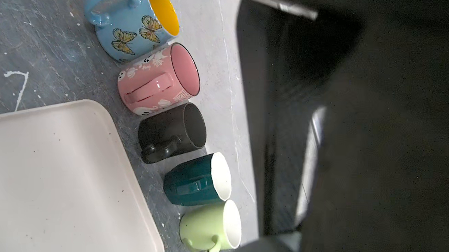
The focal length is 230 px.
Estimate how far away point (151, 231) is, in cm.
37.2
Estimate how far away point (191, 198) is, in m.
0.41
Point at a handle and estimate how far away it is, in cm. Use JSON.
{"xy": [160, 83], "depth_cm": 33.1}
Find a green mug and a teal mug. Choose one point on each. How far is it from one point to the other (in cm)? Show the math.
Green mug: at (210, 227), depth ≈ 41.1 cm
Teal mug: at (199, 181), depth ≈ 38.9 cm
Offset in the image plane ≈ 8.3 cm
Depth offset = 41.1 - 38.9 = 2.2 cm
Distance = sqrt(offset in the image plane^2 + depth offset^2) = sqrt(8.3^2 + 2.2^2) = 8.6 cm
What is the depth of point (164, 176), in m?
0.45
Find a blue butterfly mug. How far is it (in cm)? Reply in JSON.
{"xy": [133, 18], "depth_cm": 34.5}
